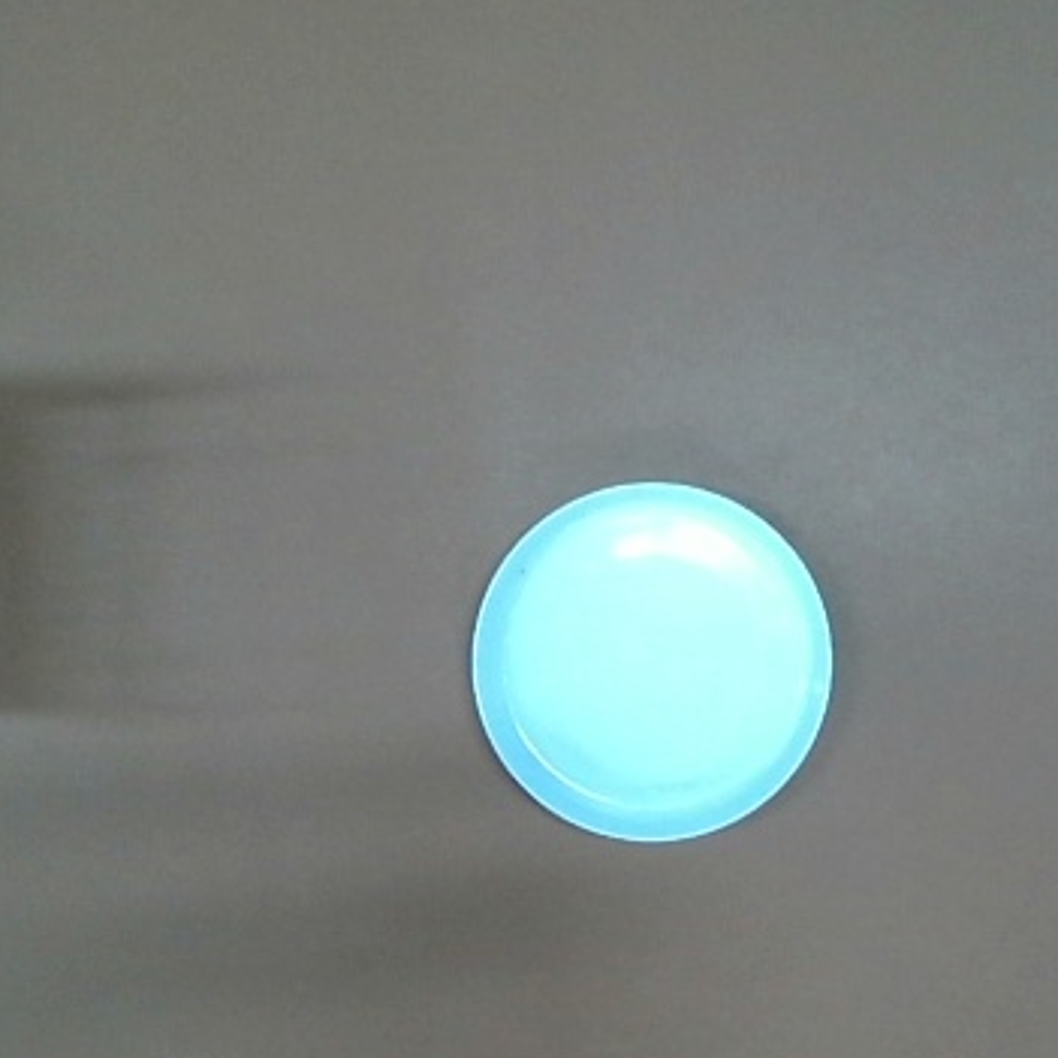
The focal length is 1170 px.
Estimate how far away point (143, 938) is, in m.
0.623
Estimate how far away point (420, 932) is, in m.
0.624
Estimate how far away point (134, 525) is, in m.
0.606
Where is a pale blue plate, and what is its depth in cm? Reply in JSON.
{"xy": [655, 661], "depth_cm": 61.4}
